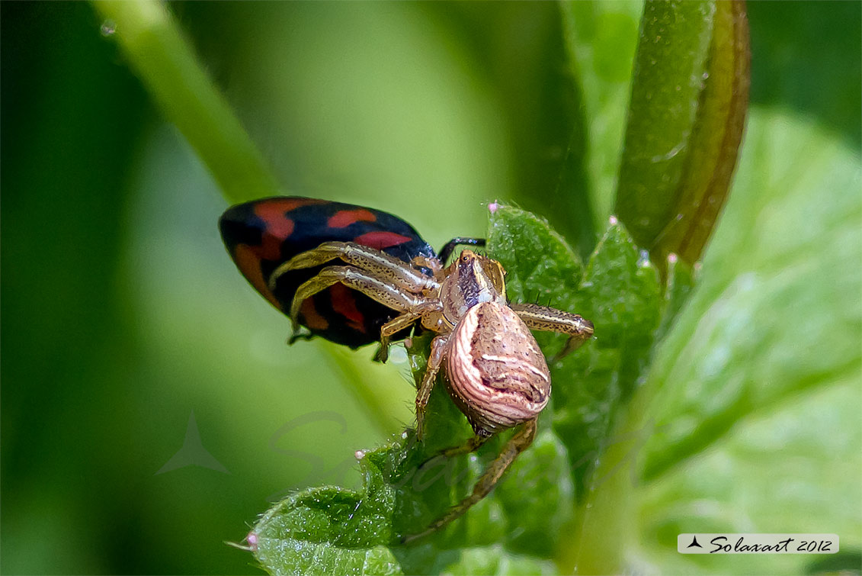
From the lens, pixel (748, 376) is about 54 mm away.
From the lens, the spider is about 46 mm away.
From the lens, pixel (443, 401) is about 45 mm away.
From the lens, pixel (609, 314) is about 48 mm away.
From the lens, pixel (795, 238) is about 55 mm away.
